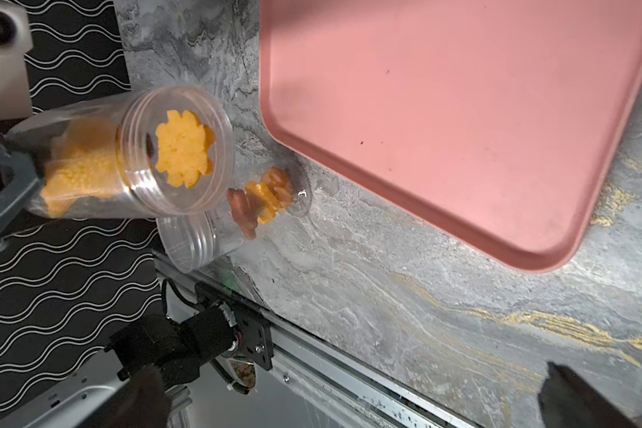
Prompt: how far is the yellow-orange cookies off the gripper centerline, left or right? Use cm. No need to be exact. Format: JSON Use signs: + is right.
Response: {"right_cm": -9}

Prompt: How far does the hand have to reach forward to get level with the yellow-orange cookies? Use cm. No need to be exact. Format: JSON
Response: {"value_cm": 13}

